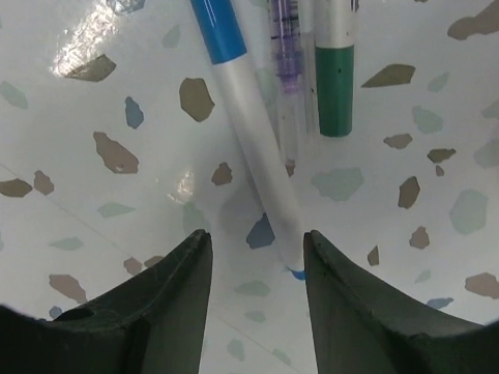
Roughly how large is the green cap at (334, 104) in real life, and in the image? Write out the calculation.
Actual size ≈ 3.0 cm
Edges: (334, 49), (334, 136)
Apparent size = 136 - 49 = 87 px
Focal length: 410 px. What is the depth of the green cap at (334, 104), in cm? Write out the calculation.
Distance from the camera = focal length · actual size / apparent size = 410 · 3.0 / 87 = 14.1 cm
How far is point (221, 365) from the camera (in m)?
0.205
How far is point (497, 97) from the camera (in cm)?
14.6
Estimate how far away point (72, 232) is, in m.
0.173
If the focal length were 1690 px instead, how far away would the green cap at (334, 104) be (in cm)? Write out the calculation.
Distance from the camera = focal length · actual size / apparent size = 1690 · 3.0 / 87 = 58.3 cm
